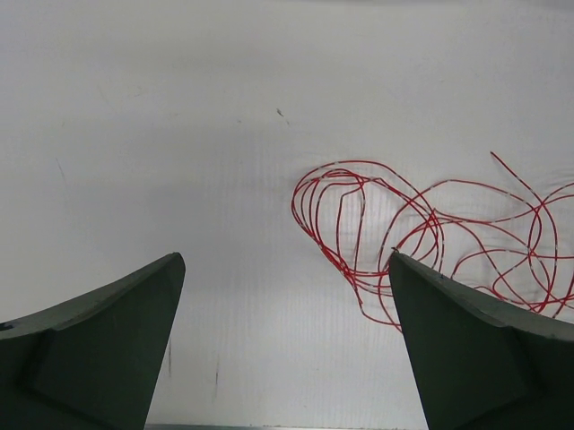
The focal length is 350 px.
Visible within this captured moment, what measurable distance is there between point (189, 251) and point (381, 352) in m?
0.186

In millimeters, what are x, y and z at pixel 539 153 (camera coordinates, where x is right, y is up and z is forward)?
(220, 58, 280)

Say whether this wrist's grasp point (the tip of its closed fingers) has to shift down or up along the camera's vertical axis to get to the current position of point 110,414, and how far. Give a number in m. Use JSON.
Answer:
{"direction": "down", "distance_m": 0.033}

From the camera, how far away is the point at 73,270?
299mm

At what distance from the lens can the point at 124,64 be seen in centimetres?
28.2

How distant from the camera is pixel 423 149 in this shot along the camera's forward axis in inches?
11.16

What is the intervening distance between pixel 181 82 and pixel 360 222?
18.3 centimetres

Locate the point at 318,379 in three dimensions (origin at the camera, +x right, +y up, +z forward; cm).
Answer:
(3.9, -13.6, 30.5)

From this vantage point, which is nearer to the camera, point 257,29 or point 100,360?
point 100,360

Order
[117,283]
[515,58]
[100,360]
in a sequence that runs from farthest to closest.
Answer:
[515,58] → [117,283] → [100,360]

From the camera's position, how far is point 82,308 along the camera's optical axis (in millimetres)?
90

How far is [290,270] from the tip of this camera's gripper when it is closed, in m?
0.148

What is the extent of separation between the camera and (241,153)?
28.7 centimetres

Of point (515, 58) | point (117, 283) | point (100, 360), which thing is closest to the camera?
point (100, 360)

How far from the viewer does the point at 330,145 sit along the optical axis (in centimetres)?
28.5

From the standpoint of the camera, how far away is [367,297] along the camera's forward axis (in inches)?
11.66

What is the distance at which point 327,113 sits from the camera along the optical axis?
11.13 inches

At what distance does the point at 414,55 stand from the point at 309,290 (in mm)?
210

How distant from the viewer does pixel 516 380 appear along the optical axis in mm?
65

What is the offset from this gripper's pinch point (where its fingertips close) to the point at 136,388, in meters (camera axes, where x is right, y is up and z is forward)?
(-0.040, -0.033, -0.042)

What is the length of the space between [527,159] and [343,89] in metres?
0.165

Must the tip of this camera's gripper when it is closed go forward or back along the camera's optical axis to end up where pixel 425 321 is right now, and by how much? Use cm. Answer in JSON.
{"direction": "back", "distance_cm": 4.0}

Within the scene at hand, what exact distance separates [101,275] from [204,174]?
0.122 meters

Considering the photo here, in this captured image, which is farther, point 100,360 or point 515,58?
point 515,58

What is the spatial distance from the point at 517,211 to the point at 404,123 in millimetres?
122

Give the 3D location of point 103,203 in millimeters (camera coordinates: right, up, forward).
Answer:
(-141, 16, 293)
